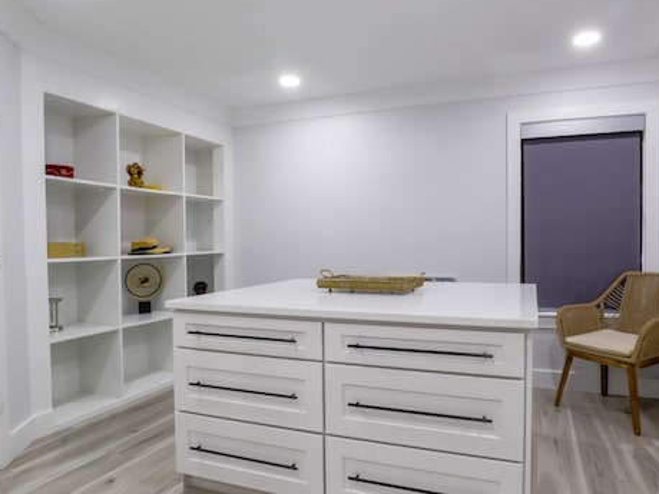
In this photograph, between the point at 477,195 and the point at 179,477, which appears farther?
the point at 477,195

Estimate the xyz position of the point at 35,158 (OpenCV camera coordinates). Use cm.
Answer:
(-163, -49, 268)

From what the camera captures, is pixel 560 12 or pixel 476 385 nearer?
pixel 476 385

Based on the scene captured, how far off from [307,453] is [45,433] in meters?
1.83

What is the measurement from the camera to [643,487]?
194 cm

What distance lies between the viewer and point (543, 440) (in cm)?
246

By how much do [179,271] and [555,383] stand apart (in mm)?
3025

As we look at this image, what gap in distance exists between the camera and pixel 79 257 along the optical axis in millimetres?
3072

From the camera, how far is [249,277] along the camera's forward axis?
4.38 metres

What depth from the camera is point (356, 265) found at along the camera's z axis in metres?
3.90

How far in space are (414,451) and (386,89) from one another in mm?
2926

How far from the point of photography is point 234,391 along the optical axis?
1889 millimetres

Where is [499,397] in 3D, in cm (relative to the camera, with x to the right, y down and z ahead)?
(55, 49, 146)

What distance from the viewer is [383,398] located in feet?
5.37

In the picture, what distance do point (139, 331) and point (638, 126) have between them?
13.2ft

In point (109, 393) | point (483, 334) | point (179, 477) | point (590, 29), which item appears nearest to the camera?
point (483, 334)

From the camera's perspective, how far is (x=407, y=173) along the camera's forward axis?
12.2 ft

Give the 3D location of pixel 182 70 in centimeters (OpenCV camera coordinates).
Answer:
(-105, -127, 340)

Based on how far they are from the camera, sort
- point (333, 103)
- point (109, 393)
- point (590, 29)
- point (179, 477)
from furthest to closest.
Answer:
1. point (333, 103)
2. point (109, 393)
3. point (590, 29)
4. point (179, 477)

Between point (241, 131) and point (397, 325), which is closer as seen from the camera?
point (397, 325)

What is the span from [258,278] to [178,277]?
0.77 metres

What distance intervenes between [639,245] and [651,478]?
169 cm

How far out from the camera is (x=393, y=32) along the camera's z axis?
2703mm
